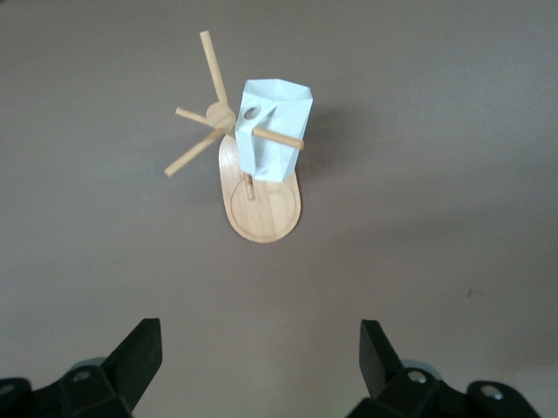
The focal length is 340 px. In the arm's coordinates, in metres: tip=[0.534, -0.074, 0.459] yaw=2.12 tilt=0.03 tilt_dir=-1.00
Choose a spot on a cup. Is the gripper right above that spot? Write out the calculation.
Cup: pixel (279, 117)
Spot straight below the gripper: (284, 224)
Offset right in the picture ~ 0.005 m
Offset up in the picture ~ 0.145 m
Picture right, in the arm's axes = (cos(yaw), sin(yaw)) = (cos(2.12), sin(2.12)) = (-0.522, 0.853)
Picture up, in the arm's axes = (-sin(yaw), cos(yaw)) = (-0.853, -0.522)
Move = offset right * picture right + offset up * picture up = 0.005 * (-0.522, 0.853) + 0.145 * (-0.853, -0.522) = (-0.126, -0.071) m
Target = tip + move = (0.534, -0.074) + (-0.126, -0.071) = (0.408, -0.145) m
Distance to move = sqrt((-0.126)**2 + (-0.071)**2) = 0.145 m
Lined up (within 0.02 m)? 0.145 >= 0.02, so no
